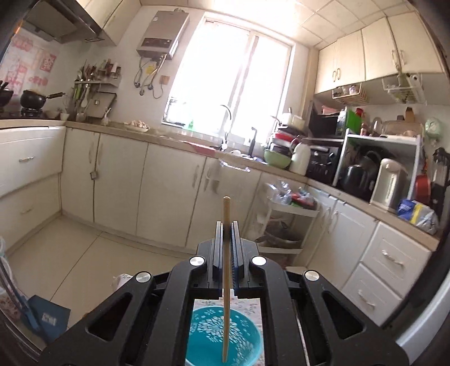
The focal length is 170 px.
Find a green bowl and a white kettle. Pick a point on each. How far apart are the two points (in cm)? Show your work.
Green bowl: at (276, 158), depth ≈ 117.6 cm
White kettle: at (300, 158), depth ≈ 119.7 cm
Offset in the image plane ≈ 19.8 cm
Depth offset = 119.7 - 117.6 = 2.1 cm
Distance = √(offset in the image plane² + depth offset²) = √(19.8² + 2.1²) = 19.9 cm
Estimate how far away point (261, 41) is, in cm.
143.1
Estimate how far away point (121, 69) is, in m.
1.193
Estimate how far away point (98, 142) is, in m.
0.896
